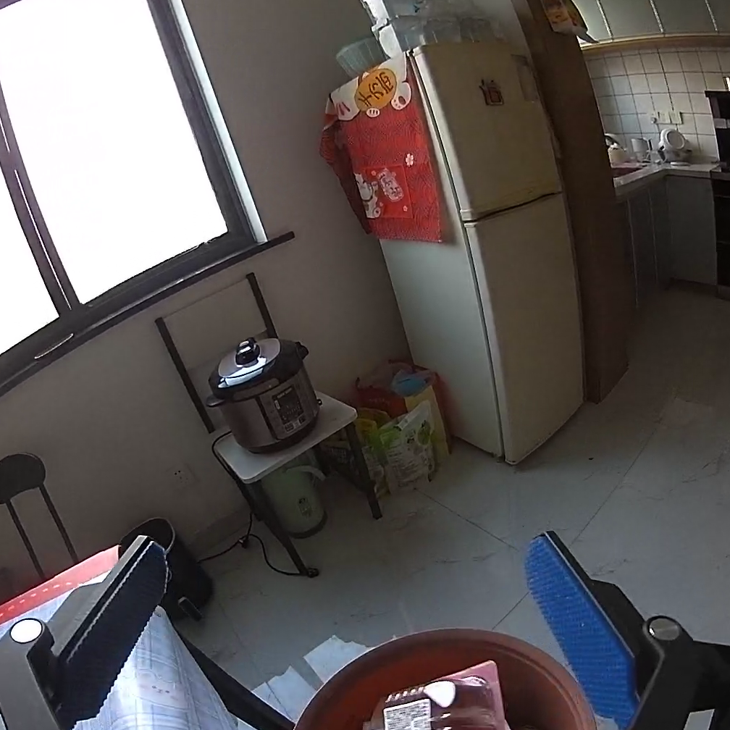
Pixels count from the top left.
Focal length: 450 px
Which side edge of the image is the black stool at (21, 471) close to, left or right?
left
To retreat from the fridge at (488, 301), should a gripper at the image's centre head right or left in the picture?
left
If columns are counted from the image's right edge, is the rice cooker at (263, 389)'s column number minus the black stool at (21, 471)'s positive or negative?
negative
